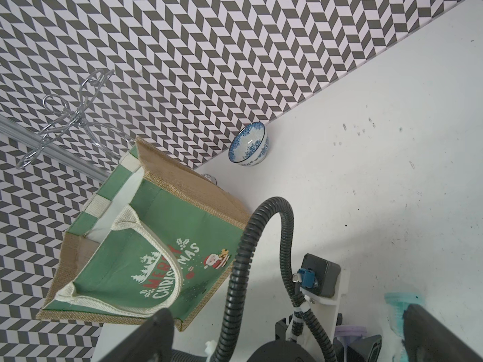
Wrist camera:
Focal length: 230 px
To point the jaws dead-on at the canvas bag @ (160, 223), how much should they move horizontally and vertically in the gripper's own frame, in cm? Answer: 18.4 cm left, then 11.4 cm down
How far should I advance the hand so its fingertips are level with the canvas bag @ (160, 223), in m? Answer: 0.233 m
